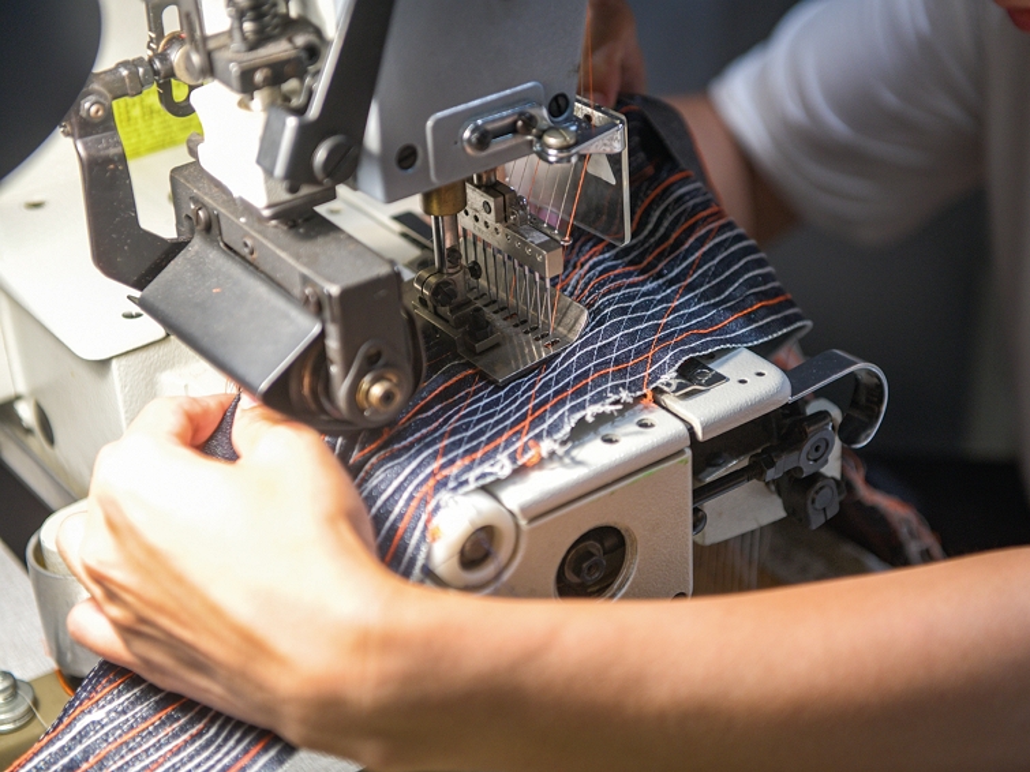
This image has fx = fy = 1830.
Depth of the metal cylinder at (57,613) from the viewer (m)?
0.596
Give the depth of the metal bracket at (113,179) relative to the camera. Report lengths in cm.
56.6
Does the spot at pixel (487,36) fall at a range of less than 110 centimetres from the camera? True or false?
True
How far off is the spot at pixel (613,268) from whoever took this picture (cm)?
62.9
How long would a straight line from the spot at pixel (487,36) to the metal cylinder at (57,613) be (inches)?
9.3
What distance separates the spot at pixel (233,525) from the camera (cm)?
50.1
